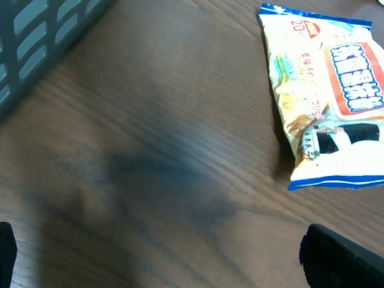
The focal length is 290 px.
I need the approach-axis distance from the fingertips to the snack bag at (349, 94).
17.0 centimeters

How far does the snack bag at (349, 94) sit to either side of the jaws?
right 16.4 centimeters

